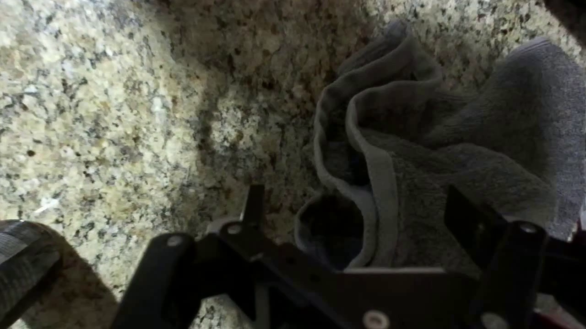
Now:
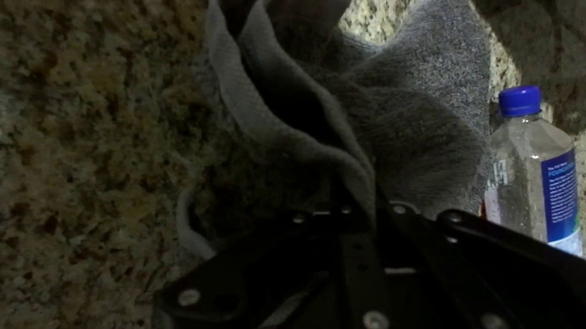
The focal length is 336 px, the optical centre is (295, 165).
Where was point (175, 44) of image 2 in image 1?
[310, 115]
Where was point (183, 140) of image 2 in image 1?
[315, 179]
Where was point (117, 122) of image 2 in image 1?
[275, 170]
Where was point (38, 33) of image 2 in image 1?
[233, 120]
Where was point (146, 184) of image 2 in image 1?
[292, 209]
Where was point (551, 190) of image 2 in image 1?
out of view
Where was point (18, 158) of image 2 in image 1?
[223, 195]
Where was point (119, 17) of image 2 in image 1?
[277, 102]
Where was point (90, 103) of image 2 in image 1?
[260, 159]
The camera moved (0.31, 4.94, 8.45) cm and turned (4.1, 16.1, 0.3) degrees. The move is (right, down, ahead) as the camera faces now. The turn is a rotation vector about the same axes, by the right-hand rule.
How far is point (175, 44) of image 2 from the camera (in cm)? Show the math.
Match in image 1: (310, 115)
Lens distortion: small
Corrected for the turn = (310, 115) rotated by (-4.1, -16.1, -0.3) degrees = (214, 139)
Parallax in y = 139 - 44 = 95 px
Pixels from centre = 139 - 165 = -26 px
Depth = (focal length * move down - pixels from centre * move ahead) / parallax = (336 * 4.94 - (-26) * 8.45) / 95 = (1659.84 - (-219.7)) / 95 = 1879.54 / 95 = 19.8 cm
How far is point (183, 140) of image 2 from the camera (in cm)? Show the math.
Match in image 1: (315, 179)
Lens distortion: small
Corrected for the turn = (315, 179) rotated by (-4.1, -16.1, -0.3) degrees = (219, 204)
Parallax in y = 204 - 140 = 64 px
Pixels from centre = 204 - 165 = 39 px
Depth = (focal length * move down - pixels from centre * move ahead) / parallax = (336 * 4.94 - 39 * 8.45) / 64 = (1659.84 - 329.55) / 64 = 1330.29 / 64 = 20.8 cm
